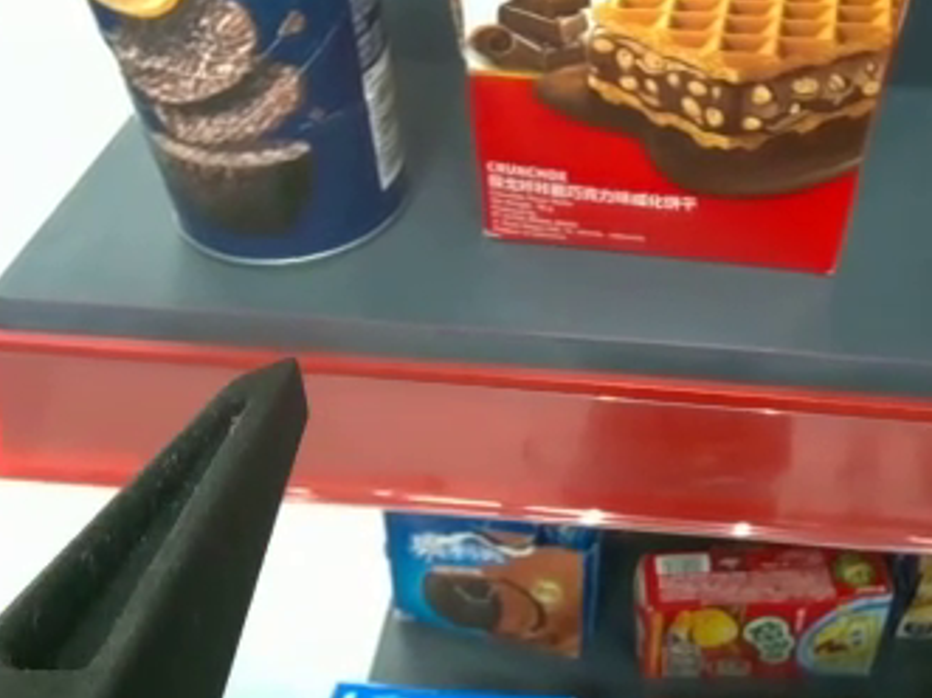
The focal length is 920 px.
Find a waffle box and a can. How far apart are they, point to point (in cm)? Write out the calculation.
Waffle box: at (679, 57), depth ≈ 20.0 cm
Can: at (240, 15), depth ≈ 19.6 cm
Difference in the image plane ≈ 9.5 cm
Depth difference = 20.0 - 19.6 = 0.4 cm
Straight-line distance = √(difference in the image plane² + depth difference²) = √(9.5² + 0.4²) = 9.5 cm
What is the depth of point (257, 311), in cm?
22.6
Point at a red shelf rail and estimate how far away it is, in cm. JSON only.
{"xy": [623, 451], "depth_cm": 22.3}
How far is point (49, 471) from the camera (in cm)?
23.5
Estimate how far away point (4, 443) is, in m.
0.235
